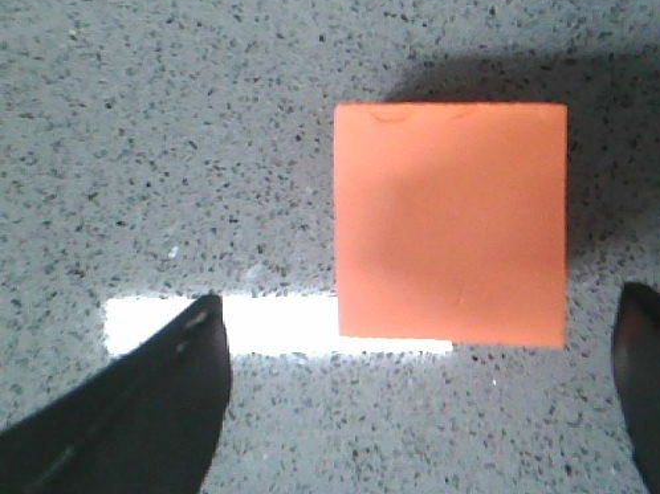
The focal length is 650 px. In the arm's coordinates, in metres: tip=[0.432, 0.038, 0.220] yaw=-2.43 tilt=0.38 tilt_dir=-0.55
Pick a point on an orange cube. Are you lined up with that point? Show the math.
Orange cube: at (452, 188)
Going straight down, the gripper lands at: (458, 286)
Gap right in the image ≈ -0.001 m
Gap up in the image ≈ 0.025 m
Image right, in the arm's axes = (cos(yaw), sin(yaw)) = (cos(-2.43), sin(-2.43)) = (-0.757, -0.653)
Image up, in the arm's axes = (-sin(yaw), cos(yaw)) = (0.653, -0.757)
Move = gap right · image right + gap up · image up = -0.001 · (-0.757, -0.653) + 0.025 · (0.653, -0.757) = (0.017, -0.018) m
New position = tip + move = (0.432, 0.038) + (0.017, -0.018) = (0.449, 0.020) m
Length of the move = √(0.017² + (-0.018)²) = 0.025 m
Lined up (within 0.02 m)? 0.025 ≥ 0.02, so no
